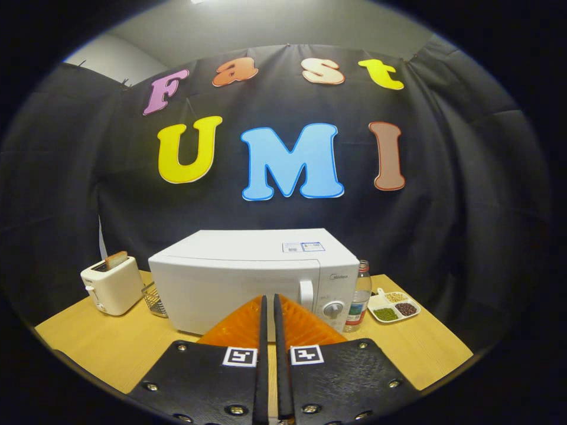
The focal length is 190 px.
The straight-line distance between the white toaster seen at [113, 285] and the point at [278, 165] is 69.8 centimetres.
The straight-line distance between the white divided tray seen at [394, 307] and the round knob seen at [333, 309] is 28.1 centimetres.
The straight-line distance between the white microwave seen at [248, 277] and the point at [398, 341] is 40.8 centimetres.
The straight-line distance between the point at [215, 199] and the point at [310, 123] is 47.8 centimetres.
